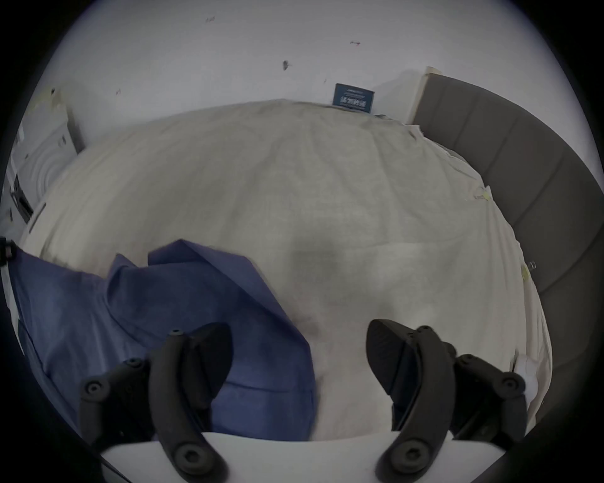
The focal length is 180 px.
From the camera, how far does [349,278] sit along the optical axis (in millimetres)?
154

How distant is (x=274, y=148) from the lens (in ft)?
0.917

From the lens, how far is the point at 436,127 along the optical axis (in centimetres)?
42.6

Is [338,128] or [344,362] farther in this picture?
[338,128]

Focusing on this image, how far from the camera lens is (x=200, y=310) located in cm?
10.0

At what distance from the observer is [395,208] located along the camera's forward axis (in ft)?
0.690

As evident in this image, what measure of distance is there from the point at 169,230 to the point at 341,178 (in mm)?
231

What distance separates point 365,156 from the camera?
11.31 inches

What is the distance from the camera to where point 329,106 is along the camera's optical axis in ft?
1.906

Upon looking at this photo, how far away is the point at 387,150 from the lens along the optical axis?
32.4cm

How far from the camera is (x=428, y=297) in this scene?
0.145m

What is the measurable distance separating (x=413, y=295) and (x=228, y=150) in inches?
13.44

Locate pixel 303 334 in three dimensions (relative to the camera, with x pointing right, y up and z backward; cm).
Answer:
(0.1, -7.1, -12.6)

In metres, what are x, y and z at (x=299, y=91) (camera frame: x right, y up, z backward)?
(-0.016, 0.659, -0.601)

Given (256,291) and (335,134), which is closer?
(256,291)

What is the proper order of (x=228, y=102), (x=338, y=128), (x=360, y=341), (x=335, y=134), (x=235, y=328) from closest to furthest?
(x=235, y=328), (x=360, y=341), (x=335, y=134), (x=338, y=128), (x=228, y=102)

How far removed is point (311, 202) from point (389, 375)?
0.182 metres

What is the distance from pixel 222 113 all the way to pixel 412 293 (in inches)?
27.15

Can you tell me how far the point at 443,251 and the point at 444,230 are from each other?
0.040 meters

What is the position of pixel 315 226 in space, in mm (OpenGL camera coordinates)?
(14, 16, -185)

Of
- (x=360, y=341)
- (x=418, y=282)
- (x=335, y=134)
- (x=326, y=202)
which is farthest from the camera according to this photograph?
(x=335, y=134)

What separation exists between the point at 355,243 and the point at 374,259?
0.082 ft

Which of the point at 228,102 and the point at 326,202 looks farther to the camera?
the point at 228,102
